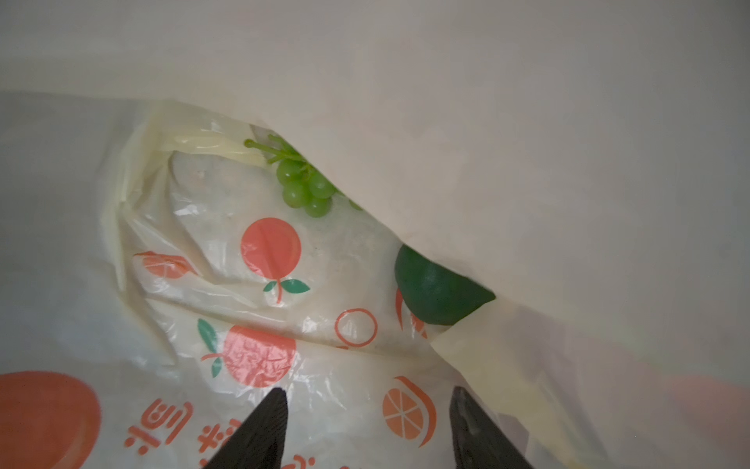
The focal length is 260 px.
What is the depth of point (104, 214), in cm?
17.4
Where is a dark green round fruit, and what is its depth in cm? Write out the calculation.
Position in the image: (443, 295)
Edges: (395, 273), (470, 312)
Apparent span = √((470 - 395)² + (312 - 273)²) = 85 px
True span ≈ 6.0 cm
Distance from the camera = focal length × true span / apparent span = 260 × 6.0 / 85 = 18.4 cm
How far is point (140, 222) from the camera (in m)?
0.177
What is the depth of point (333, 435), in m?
0.190
